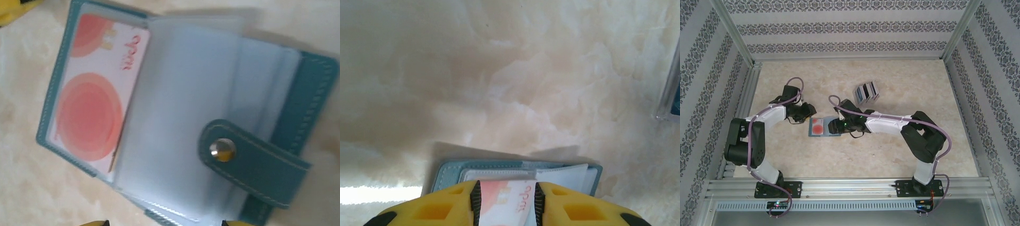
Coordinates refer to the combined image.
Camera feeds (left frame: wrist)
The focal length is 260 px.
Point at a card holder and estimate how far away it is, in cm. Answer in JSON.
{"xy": [312, 100], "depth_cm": 10.6}
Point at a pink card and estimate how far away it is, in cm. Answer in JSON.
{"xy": [89, 103], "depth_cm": 16.0}
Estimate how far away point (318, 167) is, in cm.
10.9
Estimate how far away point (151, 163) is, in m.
0.138
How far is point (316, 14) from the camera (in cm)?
10.9
